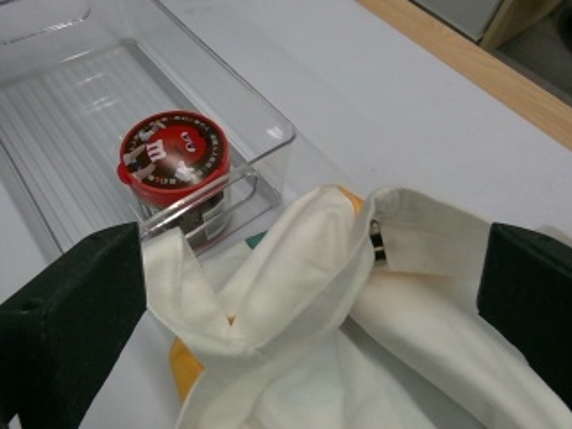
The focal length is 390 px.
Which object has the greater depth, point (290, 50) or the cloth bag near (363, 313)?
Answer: point (290, 50)
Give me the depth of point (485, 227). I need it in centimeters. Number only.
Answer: 20.0
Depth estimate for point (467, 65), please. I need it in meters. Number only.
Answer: 0.463
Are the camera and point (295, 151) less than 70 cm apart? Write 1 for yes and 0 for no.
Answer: 1
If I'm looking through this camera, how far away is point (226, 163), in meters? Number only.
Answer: 0.232
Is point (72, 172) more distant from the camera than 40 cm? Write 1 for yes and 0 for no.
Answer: 0
